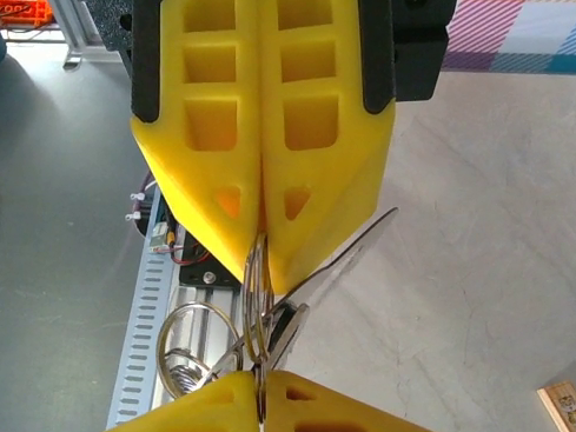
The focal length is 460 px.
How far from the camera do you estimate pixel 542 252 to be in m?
0.55

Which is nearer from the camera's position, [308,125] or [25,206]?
[308,125]

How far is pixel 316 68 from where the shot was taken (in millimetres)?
91

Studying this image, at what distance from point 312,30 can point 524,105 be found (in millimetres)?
676

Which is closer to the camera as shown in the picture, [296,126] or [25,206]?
[296,126]

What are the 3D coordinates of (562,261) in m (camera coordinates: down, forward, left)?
(0.053, 0.548, -0.312)

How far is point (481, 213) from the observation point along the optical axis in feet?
1.89

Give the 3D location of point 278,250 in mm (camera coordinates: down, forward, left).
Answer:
(6, 82, 2)

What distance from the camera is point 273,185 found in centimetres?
8.3

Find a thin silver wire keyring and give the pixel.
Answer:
[257, 287]

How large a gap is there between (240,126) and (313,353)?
428 millimetres

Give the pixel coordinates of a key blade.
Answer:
(342,263)

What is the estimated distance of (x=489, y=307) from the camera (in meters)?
0.52

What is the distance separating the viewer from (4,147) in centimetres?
59.7

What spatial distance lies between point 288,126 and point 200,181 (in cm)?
2.0

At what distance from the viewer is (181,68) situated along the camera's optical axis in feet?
0.29

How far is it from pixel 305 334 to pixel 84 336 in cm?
23.7

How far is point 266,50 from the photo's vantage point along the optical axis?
0.289ft

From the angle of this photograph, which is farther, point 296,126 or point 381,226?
point 381,226
